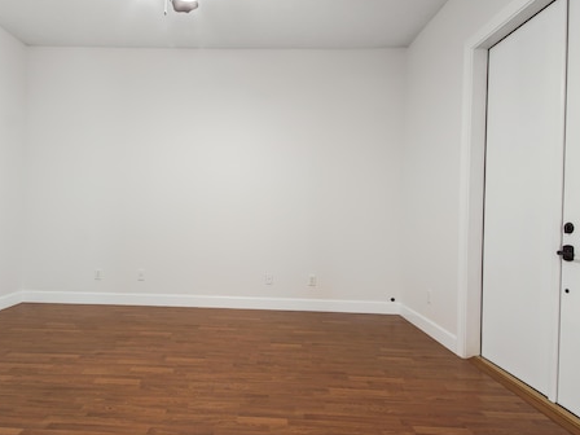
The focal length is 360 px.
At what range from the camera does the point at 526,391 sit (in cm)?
237

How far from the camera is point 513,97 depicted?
8.67 feet

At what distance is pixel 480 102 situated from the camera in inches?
117

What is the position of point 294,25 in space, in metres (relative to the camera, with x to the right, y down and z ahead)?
(0.03, -1.97, 3.64)

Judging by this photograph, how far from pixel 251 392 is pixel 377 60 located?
377 cm

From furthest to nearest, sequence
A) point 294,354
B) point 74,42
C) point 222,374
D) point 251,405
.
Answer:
point 74,42, point 294,354, point 222,374, point 251,405

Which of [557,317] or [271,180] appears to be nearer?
[557,317]

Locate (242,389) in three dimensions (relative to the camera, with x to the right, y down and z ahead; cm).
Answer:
(-31, 107, 221)

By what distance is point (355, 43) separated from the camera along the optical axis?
4091 mm

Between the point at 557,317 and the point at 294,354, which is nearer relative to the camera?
the point at 557,317

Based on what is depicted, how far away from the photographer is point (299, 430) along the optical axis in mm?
1827

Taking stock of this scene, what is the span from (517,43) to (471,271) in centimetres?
166

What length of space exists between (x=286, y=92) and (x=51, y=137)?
2889mm

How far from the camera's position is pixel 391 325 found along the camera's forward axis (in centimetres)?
381

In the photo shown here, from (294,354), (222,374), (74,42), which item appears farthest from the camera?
(74,42)

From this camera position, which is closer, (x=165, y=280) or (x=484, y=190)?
(x=484, y=190)

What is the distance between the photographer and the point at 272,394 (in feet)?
7.13

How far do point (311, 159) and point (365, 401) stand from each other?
2.73m

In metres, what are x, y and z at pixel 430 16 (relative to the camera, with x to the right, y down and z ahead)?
(1.33, -1.96, 3.61)

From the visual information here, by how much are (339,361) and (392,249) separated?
73.9 inches

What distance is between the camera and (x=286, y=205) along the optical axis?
4.21 meters

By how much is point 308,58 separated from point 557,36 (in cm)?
251

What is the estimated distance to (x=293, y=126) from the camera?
421cm
